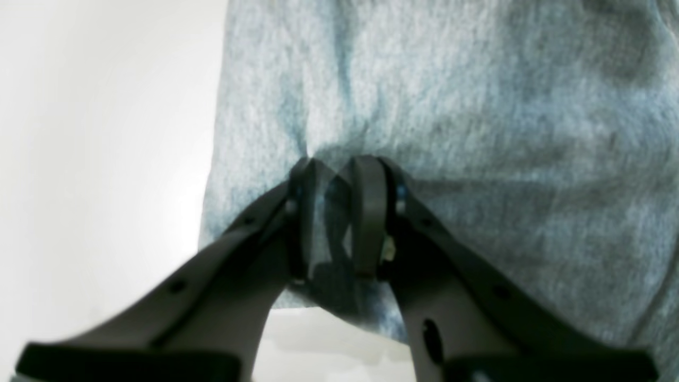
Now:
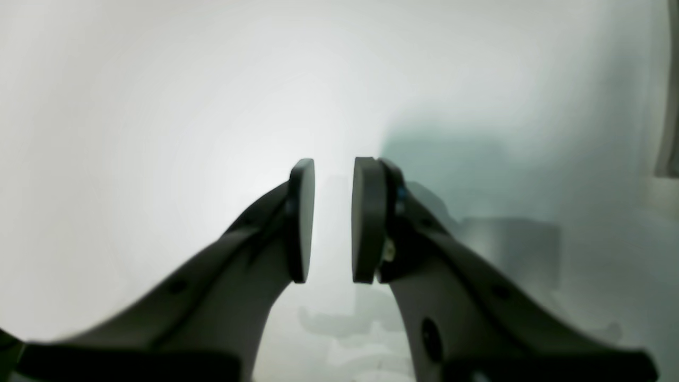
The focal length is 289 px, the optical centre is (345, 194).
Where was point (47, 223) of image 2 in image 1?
out of view
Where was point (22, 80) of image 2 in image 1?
out of view
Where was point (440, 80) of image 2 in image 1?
[378, 91]
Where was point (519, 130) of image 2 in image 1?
[487, 149]
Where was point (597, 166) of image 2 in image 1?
[586, 186]
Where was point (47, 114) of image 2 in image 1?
out of view
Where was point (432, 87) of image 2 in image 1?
[369, 102]
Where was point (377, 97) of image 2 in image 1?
[296, 123]
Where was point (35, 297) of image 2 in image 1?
out of view
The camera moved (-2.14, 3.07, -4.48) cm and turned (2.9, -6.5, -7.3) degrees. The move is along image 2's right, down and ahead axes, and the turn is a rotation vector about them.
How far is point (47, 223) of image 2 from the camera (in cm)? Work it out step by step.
Match in image 1: out of view, so can't triangulate
Estimated depth ≈ 22.1 cm
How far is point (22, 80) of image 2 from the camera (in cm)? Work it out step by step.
Match in image 1: out of view, so can't triangulate
Estimated depth ≈ 20.9 cm
